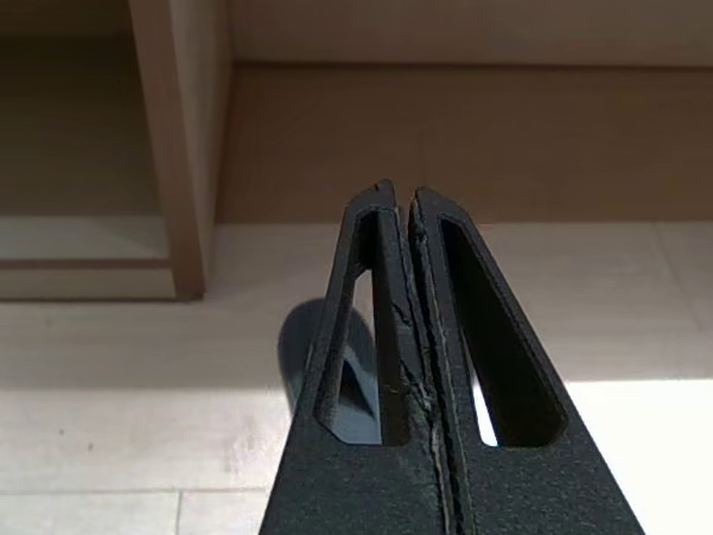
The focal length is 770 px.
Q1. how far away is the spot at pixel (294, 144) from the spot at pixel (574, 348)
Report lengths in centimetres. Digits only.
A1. 51.9

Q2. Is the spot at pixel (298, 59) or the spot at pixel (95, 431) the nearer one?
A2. spot at pixel (95, 431)

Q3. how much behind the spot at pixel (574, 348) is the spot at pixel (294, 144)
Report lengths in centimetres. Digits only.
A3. 23.5

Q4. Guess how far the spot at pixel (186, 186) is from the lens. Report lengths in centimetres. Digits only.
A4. 83.6

